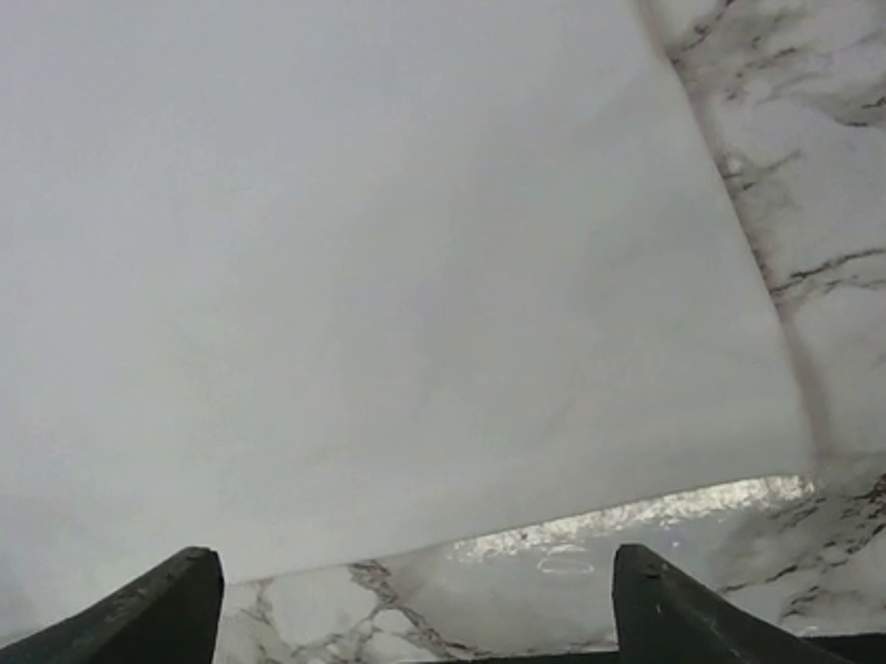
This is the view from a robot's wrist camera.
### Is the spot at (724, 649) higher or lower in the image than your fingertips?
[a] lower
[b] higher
a

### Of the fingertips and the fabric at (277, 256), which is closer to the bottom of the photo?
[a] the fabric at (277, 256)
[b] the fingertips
b

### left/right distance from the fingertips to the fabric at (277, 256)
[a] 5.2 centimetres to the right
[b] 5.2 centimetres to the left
b

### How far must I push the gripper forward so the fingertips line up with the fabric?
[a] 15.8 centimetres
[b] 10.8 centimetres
a

